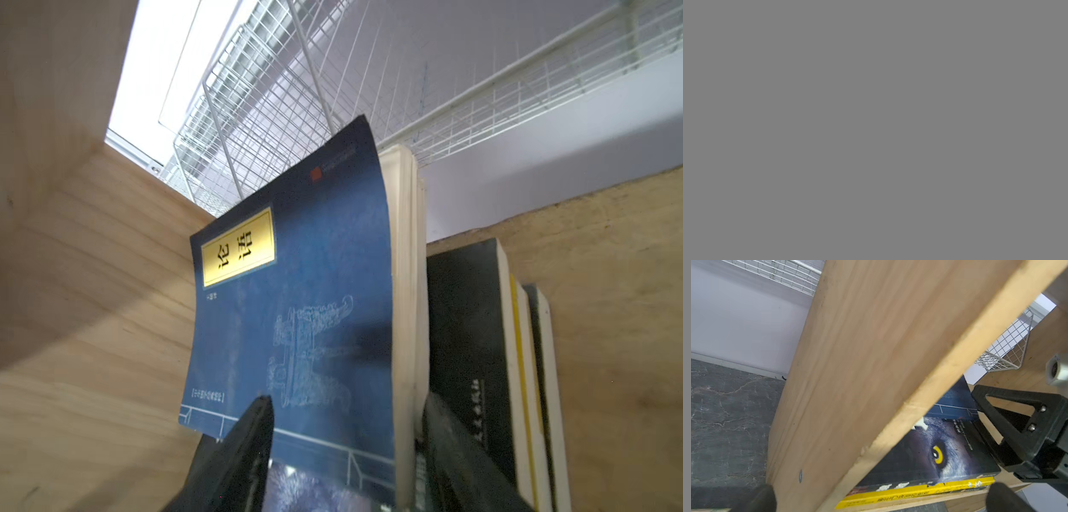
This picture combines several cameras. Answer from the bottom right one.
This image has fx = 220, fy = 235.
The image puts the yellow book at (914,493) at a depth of 8 in.
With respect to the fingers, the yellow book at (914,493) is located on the right.
